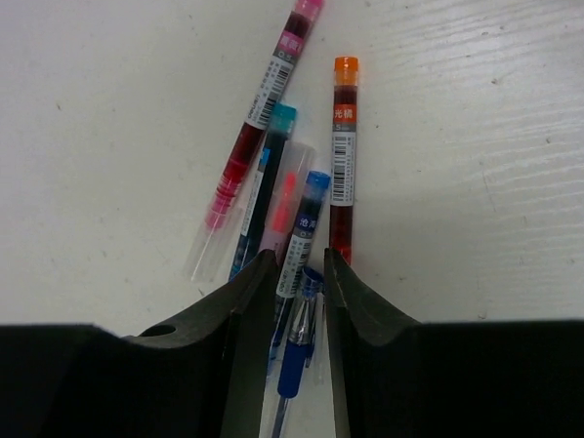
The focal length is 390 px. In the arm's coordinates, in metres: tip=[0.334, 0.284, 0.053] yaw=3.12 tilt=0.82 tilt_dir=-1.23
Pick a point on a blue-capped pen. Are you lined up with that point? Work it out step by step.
Blue-capped pen: at (310, 219)
Spot straight below the gripper: (317, 245)
Error right in the picture ≈ -0.002 m
Error up in the picture ≈ 0.012 m
Picture right, in the arm's axes = (cos(yaw), sin(yaw)) = (cos(3.12), sin(3.12)) = (-1.000, 0.022)
Picture up, in the arm's axes = (-sin(yaw), cos(yaw)) = (-0.022, -1.000)
Move = error right × picture right + error up × picture up = -0.002 × (-1.000, 0.022) + 0.012 × (-0.022, -1.000) = (0.002, -0.012) m
New position = tip + move = (0.334, 0.284) + (0.002, -0.012) = (0.336, 0.272) m
Distance to move = √(0.002² + (-0.012)²) = 0.012 m
Lined up (within 0.02 m)? 0.012 < 0.02, so yes
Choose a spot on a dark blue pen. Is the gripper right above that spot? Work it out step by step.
Dark blue pen: at (295, 365)
Spot straight below the gripper: (317, 245)
Error right in the picture ≈ -0.012 m
Error up in the picture ≈ -0.057 m
Picture right, in the arm's axes = (cos(yaw), sin(yaw)) = (cos(3.12), sin(3.12)) = (-1.000, 0.022)
Picture up, in the arm's axes = (-sin(yaw), cos(yaw)) = (-0.022, -1.000)
Move = error right × picture right + error up × picture up = -0.012 × (-1.000, 0.022) + (-0.057) × (-0.022, -1.000) = (0.013, 0.057) m
New position = tip + move = (0.334, 0.284) + (0.013, 0.057) = (0.347, 0.341) m
Distance to move = √(0.013² + 0.057²) = 0.058 m
Lined up (within 0.02 m)? 0.058 ≥ 0.02, so no
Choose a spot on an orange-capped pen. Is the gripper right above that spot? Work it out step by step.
Orange-capped pen: at (342, 145)
Spot straight below the gripper: (317, 245)
Error right in the picture ≈ 0.012 m
Error up in the picture ≈ 0.042 m
Picture right, in the arm's axes = (cos(yaw), sin(yaw)) = (cos(3.12), sin(3.12)) = (-1.000, 0.022)
Picture up, in the arm's axes = (-sin(yaw), cos(yaw)) = (-0.022, -1.000)
Move = error right × picture right + error up × picture up = 0.012 × (-1.000, 0.022) + 0.042 × (-0.022, -1.000) = (-0.013, -0.042) m
New position = tip + move = (0.334, 0.284) + (-0.013, -0.042) = (0.321, 0.242) m
Distance to move = √((-0.013)² + (-0.042)²) = 0.044 m
Lined up (within 0.02 m)? 0.044 ≥ 0.02, so no
